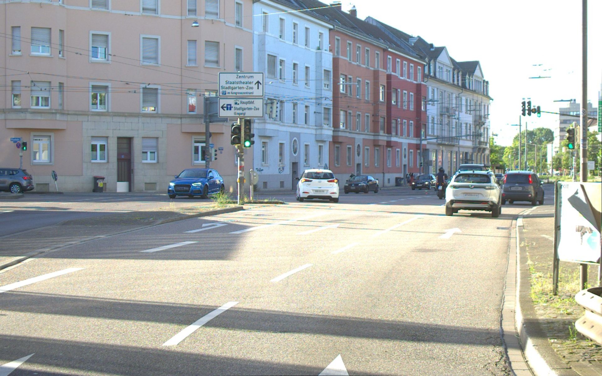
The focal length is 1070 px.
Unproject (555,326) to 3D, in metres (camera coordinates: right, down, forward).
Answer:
(2.26, 1.24, 9.46)

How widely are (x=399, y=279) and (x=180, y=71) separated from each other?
6075 cm

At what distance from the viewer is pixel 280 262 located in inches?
668

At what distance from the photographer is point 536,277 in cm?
1403

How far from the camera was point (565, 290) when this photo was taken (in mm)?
11819

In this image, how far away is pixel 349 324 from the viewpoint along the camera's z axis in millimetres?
10255

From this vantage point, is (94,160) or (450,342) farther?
(94,160)

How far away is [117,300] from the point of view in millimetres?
12212

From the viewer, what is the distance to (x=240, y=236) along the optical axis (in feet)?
74.6

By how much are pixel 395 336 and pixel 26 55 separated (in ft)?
201

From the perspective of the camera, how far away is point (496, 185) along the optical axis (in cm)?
3498

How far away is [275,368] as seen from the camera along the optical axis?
8.13 metres

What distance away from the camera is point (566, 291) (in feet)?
38.6

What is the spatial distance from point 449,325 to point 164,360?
10.5 feet

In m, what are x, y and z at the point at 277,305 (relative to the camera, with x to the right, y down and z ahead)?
(-0.24, 1.32, 11.77)

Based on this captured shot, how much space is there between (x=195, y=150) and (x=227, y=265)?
58798 mm

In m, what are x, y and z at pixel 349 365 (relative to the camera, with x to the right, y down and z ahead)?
(0.39, 1.39, 8.26)

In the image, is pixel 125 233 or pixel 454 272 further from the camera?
pixel 125 233

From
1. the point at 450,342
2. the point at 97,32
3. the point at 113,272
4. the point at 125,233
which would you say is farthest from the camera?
the point at 97,32

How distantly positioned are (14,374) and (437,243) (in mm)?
14828

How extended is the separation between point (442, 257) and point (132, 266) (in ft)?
18.0

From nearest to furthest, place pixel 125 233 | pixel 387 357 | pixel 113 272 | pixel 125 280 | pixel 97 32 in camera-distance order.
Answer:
1. pixel 387 357
2. pixel 125 280
3. pixel 113 272
4. pixel 125 233
5. pixel 97 32

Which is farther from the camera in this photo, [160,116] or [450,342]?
[160,116]
